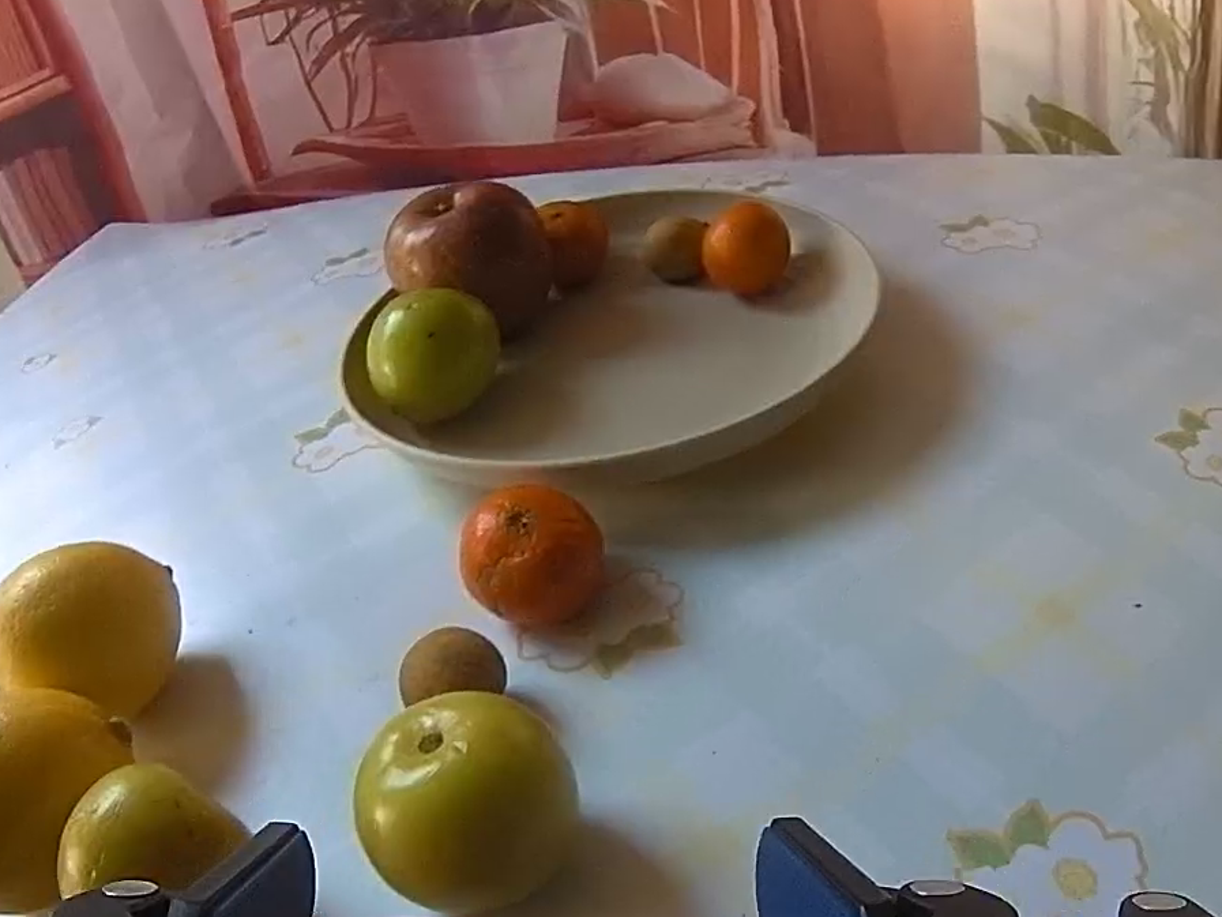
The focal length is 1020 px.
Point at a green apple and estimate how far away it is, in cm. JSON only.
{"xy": [463, 788], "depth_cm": 19.6}
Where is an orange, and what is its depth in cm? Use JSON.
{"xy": [531, 548], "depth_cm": 26.2}
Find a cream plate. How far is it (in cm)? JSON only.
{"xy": [638, 382], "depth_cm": 34.9}
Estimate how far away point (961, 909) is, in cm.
9.1
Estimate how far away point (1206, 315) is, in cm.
31.5
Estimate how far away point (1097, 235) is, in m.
0.37
